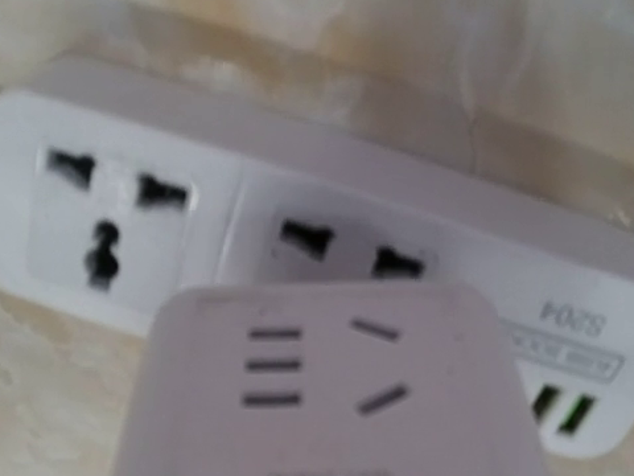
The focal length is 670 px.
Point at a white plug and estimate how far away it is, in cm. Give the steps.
Pixel: (342, 419)
Edges: (127, 421), (531, 421)
Size in the image = 531 − 127 = 404 px
Physical size ≈ 5.2 cm
Depth = focal length × physical size / size in the image = 670 × 5.2 / 404 = 8.6 cm
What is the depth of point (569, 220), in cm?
14.9
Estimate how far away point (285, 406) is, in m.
0.082
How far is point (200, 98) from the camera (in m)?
0.146
